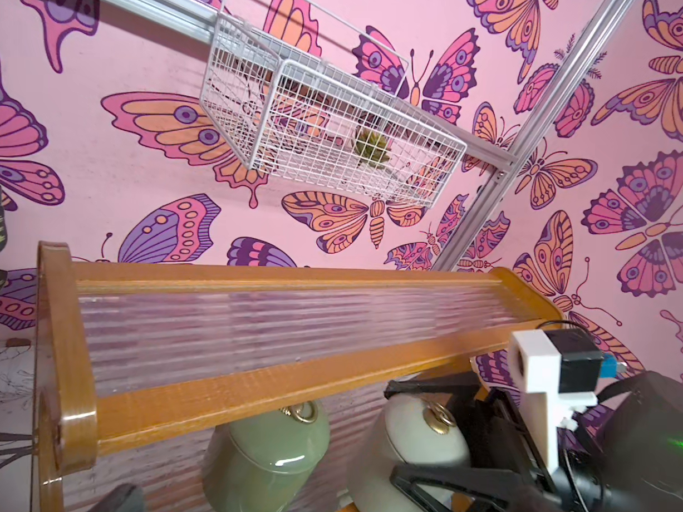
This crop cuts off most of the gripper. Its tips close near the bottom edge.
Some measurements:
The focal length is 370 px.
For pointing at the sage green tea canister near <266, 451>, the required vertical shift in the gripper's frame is down.
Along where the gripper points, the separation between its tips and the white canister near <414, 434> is 13.7 centimetres.
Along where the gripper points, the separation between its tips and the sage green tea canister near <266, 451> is 10.3 centimetres.
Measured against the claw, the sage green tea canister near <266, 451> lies left.
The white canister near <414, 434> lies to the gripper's right.
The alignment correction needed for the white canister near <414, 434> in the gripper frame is 6.3 centimetres right and 11.9 centimetres down.
